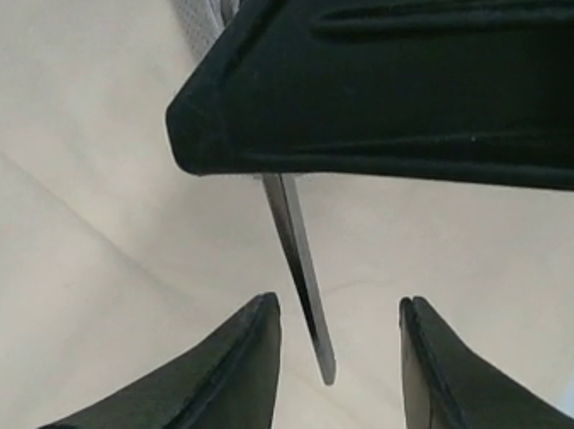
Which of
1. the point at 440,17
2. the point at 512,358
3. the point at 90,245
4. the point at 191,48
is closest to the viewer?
the point at 440,17

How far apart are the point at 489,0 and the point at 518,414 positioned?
59mm

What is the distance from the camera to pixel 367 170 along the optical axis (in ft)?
0.359

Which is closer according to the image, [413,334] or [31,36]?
[413,334]

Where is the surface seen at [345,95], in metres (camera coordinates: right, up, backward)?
(0.010, 0.019, -0.108)

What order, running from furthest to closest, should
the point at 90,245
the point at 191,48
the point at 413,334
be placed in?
the point at 191,48 > the point at 90,245 > the point at 413,334

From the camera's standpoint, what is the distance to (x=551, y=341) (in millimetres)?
499

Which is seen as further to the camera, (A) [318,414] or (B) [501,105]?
(A) [318,414]

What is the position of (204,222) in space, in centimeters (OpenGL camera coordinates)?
(-4.9, -0.5, -41.7)

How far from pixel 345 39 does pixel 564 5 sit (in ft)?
0.109

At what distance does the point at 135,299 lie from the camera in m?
0.392

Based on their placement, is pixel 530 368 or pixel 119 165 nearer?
pixel 119 165

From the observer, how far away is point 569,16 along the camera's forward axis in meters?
0.086

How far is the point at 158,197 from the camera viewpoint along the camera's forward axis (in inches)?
16.16

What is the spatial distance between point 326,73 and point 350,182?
356 millimetres

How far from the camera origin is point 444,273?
18.66 inches

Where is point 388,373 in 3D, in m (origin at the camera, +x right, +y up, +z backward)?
(0.068, -0.107, -0.440)

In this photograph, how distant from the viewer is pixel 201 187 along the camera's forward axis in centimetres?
42.2

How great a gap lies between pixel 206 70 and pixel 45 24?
332mm

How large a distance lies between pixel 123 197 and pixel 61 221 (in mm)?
36

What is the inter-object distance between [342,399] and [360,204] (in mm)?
132

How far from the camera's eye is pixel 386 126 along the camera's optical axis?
108 mm

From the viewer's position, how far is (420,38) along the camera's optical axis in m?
0.100
